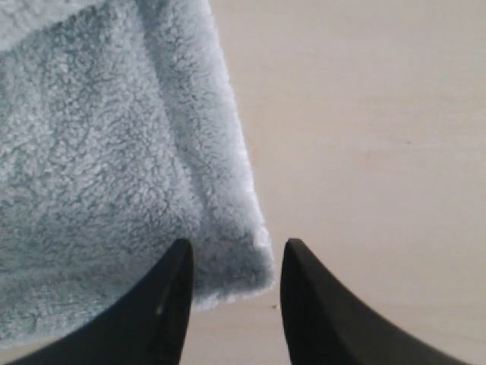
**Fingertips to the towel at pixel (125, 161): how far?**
51 millimeters

